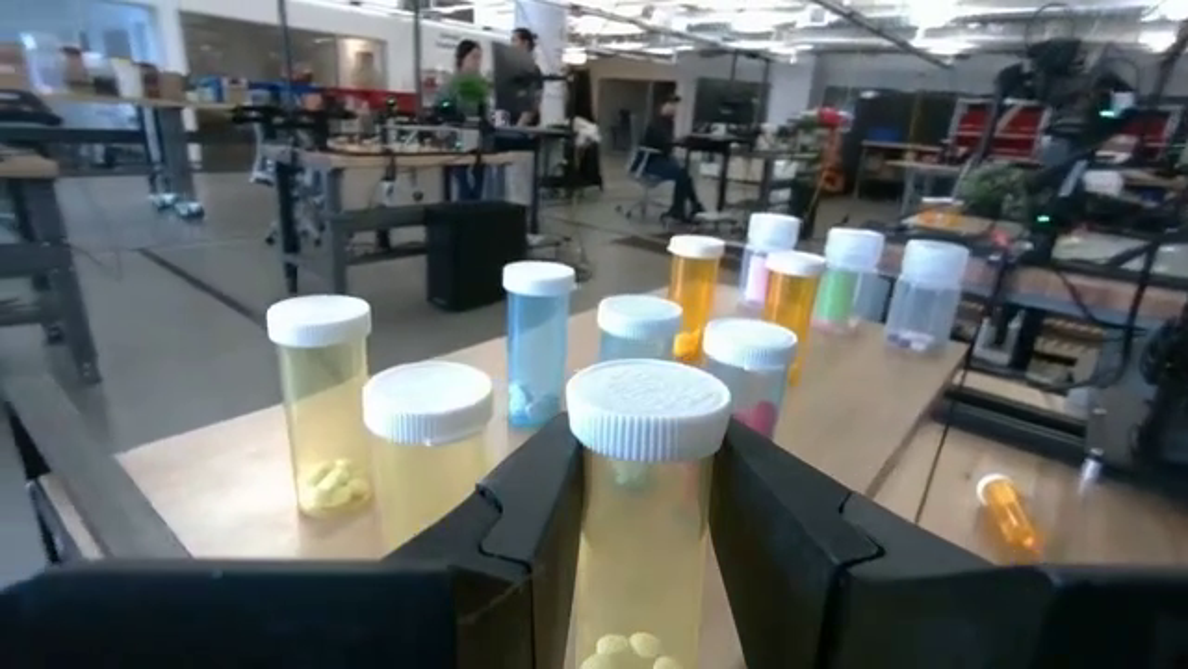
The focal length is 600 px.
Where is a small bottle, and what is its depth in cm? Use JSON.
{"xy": [320, 324], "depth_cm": 16.2}
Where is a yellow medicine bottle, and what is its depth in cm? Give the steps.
Position in the image: (793, 266)
Opposite edges: (763, 310), (810, 320)
Size in pixels = sqrt((810 - 763)**2 + (320 - 310)**2) = 48 px
True size ~ 2.4 cm
Distance = focal length * true size / size in pixels = 600 * 2.4 / 48 = 30.0 cm
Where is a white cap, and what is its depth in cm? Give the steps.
Position in the image: (650, 406)
Opposite edges: (568, 411), (728, 411)
Size in pixels = 728 - 568 = 160 px
True size ~ 2.4 cm
Distance = focal length * true size / size in pixels = 600 * 2.4 / 160 = 9.0 cm
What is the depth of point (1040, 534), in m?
0.436
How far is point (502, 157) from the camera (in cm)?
382.0
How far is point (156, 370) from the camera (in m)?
2.344
